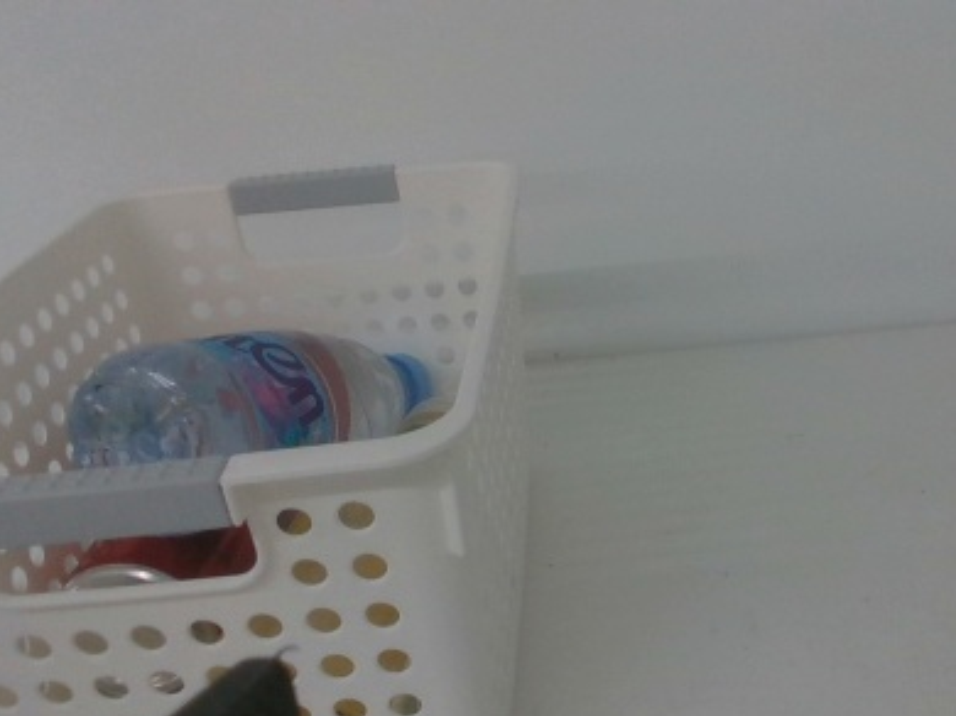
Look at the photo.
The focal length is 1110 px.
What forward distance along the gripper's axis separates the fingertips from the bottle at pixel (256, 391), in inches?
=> approx. 10.0in
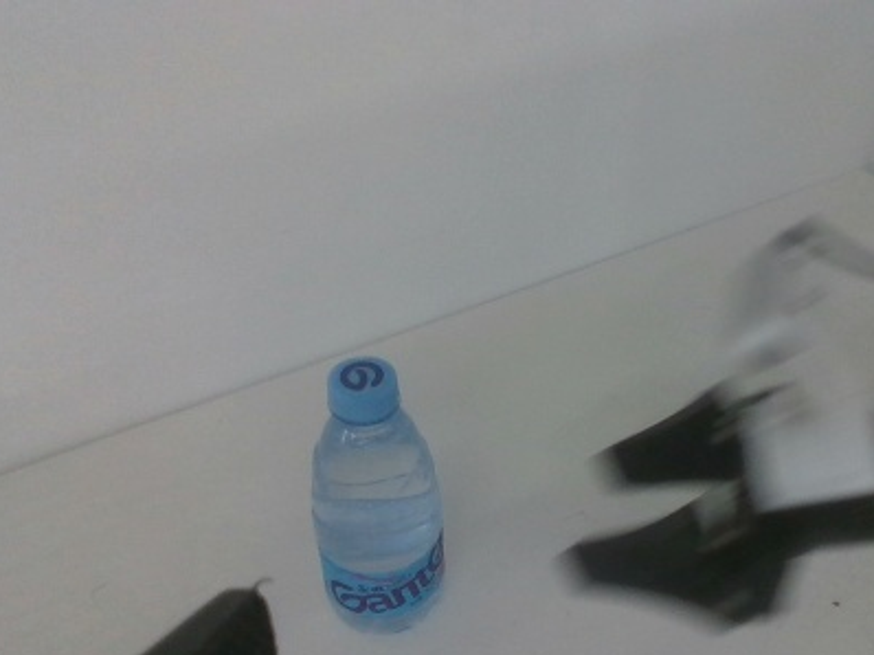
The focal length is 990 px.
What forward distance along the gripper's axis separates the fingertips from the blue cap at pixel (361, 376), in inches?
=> approx. 12.9in
